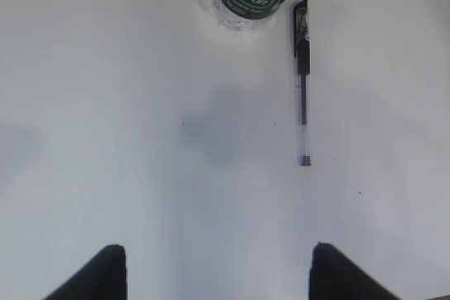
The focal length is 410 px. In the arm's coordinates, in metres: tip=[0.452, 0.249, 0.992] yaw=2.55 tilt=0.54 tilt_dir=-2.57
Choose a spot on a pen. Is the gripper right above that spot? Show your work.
Pen: at (302, 80)
Going straight down, the gripper lands at: (152, 236)
Error right in the picture ≈ 0.132 m
Error up in the picture ≈ 0.141 m
Picture right, in the arm's axes = (cos(yaw), sin(yaw)) = (cos(2.55), sin(2.55)) = (-0.830, 0.558)
Picture up, in the arm's axes = (-sin(yaw), cos(yaw)) = (-0.558, -0.830)
Move = error right × picture right + error up × picture up = 0.132 × (-0.830, 0.558) + 0.141 × (-0.558, -0.830) = (-0.188, -0.043) m
Target = tip + move = (0.452, 0.249) + (-0.188, -0.043) = (0.264, 0.206) m
Length of the move = √((-0.188)² + (-0.043)²) = 0.193 m
Lined up (within 0.02 m)? 0.193 ≥ 0.02, so no
